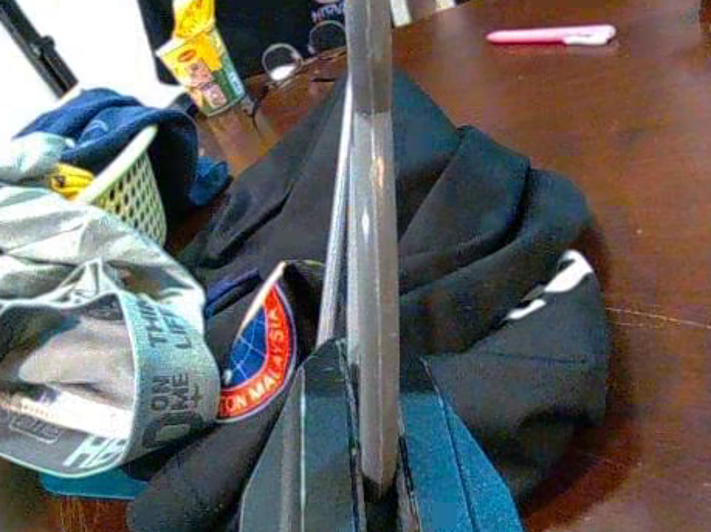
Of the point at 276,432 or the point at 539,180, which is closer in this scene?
the point at 276,432

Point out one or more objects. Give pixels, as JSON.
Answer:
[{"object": "hanger", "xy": [369, 141]}]

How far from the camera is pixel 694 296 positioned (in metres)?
0.228

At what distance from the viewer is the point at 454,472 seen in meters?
0.074

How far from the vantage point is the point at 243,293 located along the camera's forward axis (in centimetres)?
26.9

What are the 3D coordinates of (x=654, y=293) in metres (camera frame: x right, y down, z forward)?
(0.109, 0.010, 0.237)

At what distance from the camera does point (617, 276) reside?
252mm

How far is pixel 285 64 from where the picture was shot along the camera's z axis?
834 millimetres

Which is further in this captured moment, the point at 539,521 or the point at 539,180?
the point at 539,180

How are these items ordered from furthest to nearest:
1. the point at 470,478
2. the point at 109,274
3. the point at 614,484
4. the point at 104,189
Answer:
the point at 104,189, the point at 109,274, the point at 614,484, the point at 470,478

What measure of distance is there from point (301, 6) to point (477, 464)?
1.018 meters

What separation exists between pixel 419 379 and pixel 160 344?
0.145 m

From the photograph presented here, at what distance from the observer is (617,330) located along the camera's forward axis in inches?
9.07

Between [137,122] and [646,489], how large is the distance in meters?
0.394

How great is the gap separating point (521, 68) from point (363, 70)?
1.382ft

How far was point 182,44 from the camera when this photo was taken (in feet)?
2.490

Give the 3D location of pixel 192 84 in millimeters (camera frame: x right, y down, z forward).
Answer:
(-209, -233, 792)

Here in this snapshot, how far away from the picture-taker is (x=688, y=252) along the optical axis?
246 mm
